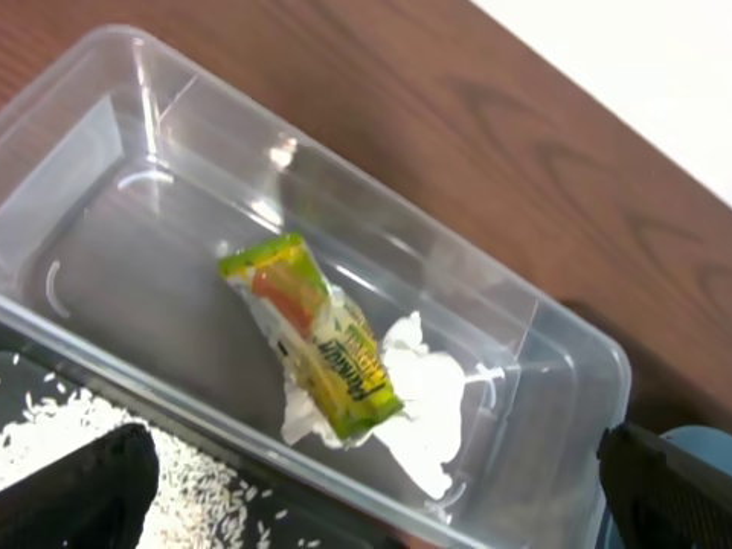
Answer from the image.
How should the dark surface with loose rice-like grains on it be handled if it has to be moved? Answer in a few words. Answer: Keep it level to avoid spilling
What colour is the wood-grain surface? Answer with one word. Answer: Brown
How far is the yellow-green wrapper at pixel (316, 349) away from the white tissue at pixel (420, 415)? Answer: 7.6 cm
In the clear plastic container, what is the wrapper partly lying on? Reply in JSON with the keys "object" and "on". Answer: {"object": "wrapper", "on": "crumpled white tissue"}
